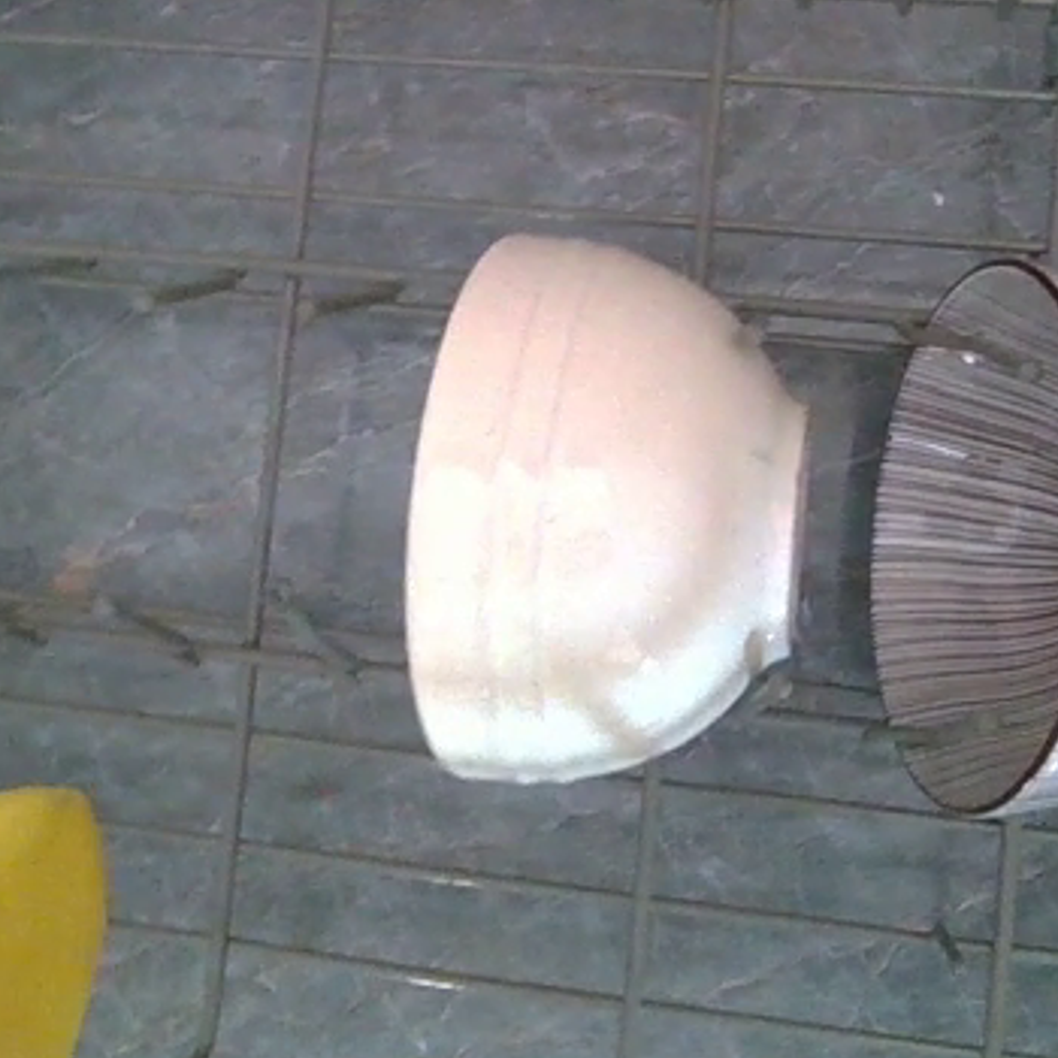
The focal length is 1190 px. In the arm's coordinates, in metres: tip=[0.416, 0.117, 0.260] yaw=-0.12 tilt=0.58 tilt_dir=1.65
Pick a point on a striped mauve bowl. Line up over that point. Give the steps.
Striped mauve bowl: at (1029, 572)
Going straight down, the gripper lands at: (673, 672)
Error right in the image ≈ 0.080 m
Error up in the image ≈ 0.016 m
Image right, in the arm's axes = (cos(yaw), sin(yaw)) = (cos(-0.12), sin(-0.12)) = (0.993, -0.120)
Image up, in the arm's axes = (-sin(yaw), cos(yaw)) = (0.120, 0.993)
Move = error right × image right + error up × image up = 0.080 × (0.993, -0.120) + 0.016 × (0.120, 0.993) = (0.081, 0.006) m
New position = tip + move = (0.416, 0.117) + (0.081, 0.006) = (0.497, 0.123) m
Length of the move = √(0.081² + 0.006²) = 0.081 m
Lined up before the move (within 0.02 m)? 0.081 ≥ 0.02, so no
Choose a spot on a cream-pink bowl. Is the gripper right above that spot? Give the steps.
Cream-pink bowl: at (590, 545)
Going straight down, the gripper lands at: (673, 672)
Error right in the image ≈ -0.013 m
Error up in the image ≈ 0.023 m
Image right, in the arm's axes = (cos(yaw), sin(yaw)) = (cos(-0.12), sin(-0.12)) = (0.993, -0.120)
Image up, in the arm's axes = (-sin(yaw), cos(yaw)) = (0.120, 0.993)
Move = error right × image right + error up × image up = -0.013 × (0.993, -0.120) + 0.023 × (0.120, 0.993) = (-0.010, 0.024) m
New position = tip + move = (0.416, 0.117) + (-0.010, 0.024) = (0.406, 0.141) m
Length of the move = √((-0.010)² + 0.024²) = 0.026 m
Lined up (within 0.02 m)? 0.026 ≥ 0.02, so no
